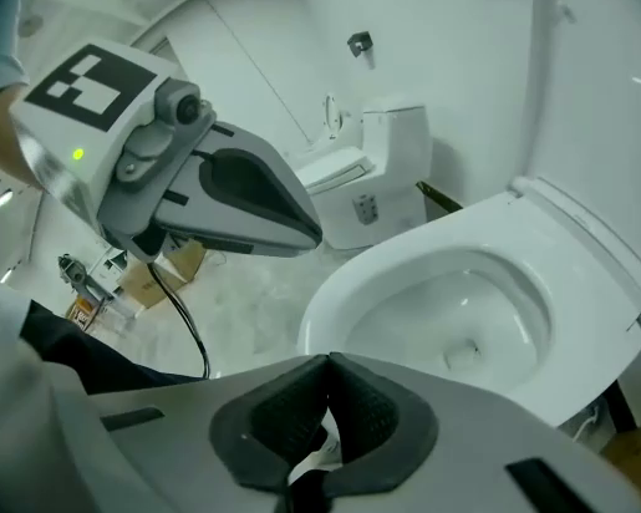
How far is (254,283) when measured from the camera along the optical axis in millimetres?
1131

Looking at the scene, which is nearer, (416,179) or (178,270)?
(416,179)

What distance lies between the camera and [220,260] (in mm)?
1491

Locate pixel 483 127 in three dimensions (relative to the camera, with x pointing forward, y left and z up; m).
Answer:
(0.481, -0.596, 0.490)

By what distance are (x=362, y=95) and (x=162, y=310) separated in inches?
99.59

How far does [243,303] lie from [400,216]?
0.987m

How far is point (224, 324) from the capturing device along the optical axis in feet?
3.279

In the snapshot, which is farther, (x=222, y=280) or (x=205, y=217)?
(x=222, y=280)

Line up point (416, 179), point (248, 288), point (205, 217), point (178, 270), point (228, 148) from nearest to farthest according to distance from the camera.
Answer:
point (205, 217) → point (228, 148) → point (416, 179) → point (248, 288) → point (178, 270)

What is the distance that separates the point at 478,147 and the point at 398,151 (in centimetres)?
34.0

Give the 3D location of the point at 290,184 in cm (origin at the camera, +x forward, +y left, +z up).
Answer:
(14.2, 2.3, 5.6)

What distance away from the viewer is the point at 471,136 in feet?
1.853

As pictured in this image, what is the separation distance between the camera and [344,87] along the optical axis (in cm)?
157.7

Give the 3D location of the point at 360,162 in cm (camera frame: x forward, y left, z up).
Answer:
(72.6, -16.1, 39.0)

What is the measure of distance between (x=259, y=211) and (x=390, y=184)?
773 mm

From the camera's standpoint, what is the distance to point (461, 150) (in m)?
0.662

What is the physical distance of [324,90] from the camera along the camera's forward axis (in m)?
1.728

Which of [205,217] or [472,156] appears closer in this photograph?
[205,217]

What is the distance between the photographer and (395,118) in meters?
0.577

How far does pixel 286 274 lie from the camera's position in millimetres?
1073

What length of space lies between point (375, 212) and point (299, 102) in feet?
6.650

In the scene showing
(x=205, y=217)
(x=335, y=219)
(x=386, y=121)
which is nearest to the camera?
(x=205, y=217)

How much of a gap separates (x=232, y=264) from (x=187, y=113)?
143.7 cm
